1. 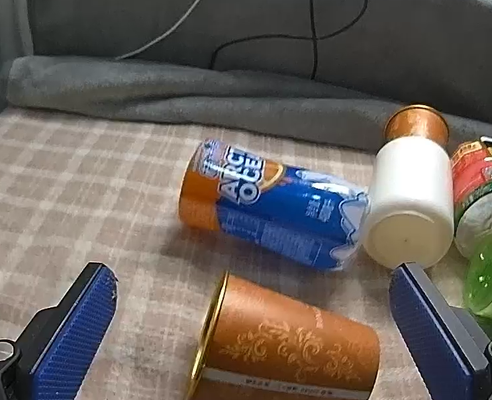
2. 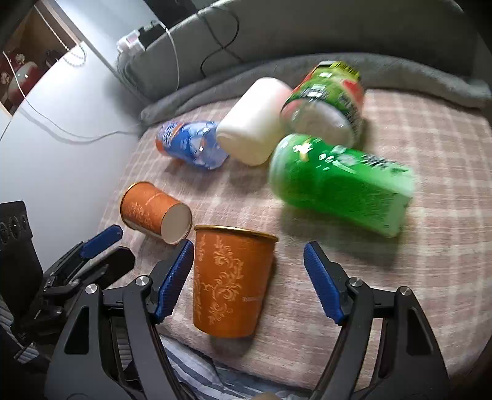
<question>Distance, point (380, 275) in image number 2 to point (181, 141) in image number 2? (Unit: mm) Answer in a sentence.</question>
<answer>The vector from point (380, 275) in image number 2 to point (181, 141) in image number 2 has a length of 278 millimeters.</answer>
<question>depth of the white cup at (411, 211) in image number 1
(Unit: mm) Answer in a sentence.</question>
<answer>The depth of the white cup at (411, 211) in image number 1 is 266 millimeters.</answer>
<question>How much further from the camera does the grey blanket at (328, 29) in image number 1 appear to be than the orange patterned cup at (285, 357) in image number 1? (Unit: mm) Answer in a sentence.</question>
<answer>Seen from the camera, the grey blanket at (328, 29) in image number 1 lies further off than the orange patterned cup at (285, 357) in image number 1 by about 224 millimeters.</answer>
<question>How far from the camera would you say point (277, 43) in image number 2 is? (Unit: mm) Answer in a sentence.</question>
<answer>The range from the camera to point (277, 43) in image number 2 is 257 millimeters.</answer>
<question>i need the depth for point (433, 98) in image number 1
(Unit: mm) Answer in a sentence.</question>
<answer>The distance between the camera and point (433, 98) in image number 1 comes out to 438 millimeters.</answer>
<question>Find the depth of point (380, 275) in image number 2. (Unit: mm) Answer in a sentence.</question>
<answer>Point (380, 275) in image number 2 has a depth from the camera of 123 millimeters.</answer>
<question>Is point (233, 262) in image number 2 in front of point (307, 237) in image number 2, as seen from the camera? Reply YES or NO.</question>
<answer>YES.</answer>
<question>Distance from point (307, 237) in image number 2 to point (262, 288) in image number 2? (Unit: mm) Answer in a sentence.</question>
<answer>The vector from point (262, 288) in image number 2 to point (307, 237) in image number 2 has a length of 66 millimeters.</answer>
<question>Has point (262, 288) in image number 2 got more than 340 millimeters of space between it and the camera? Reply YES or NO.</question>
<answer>NO.</answer>
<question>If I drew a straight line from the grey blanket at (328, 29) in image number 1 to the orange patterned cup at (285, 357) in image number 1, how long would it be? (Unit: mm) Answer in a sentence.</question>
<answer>The distance of the grey blanket at (328, 29) in image number 1 from the orange patterned cup at (285, 357) in image number 1 is about 342 millimeters.</answer>
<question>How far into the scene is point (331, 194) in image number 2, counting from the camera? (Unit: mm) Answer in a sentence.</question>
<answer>Point (331, 194) in image number 2 sits 132 millimeters from the camera.</answer>
